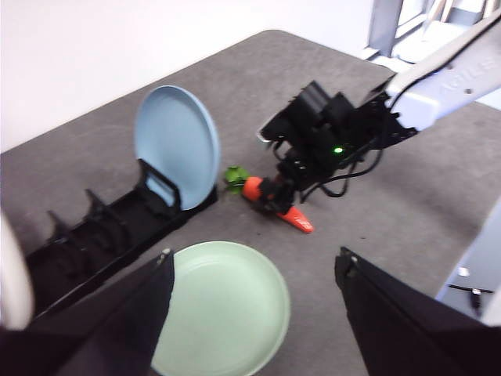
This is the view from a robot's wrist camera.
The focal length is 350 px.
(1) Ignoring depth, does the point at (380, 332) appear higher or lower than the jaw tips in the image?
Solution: Lower.
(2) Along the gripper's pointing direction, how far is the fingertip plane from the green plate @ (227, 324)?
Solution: 26.5 cm.
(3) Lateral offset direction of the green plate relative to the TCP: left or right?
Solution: Left.
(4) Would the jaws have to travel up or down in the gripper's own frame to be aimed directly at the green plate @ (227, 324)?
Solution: Down.
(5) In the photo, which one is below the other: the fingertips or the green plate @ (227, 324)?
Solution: The green plate @ (227, 324).
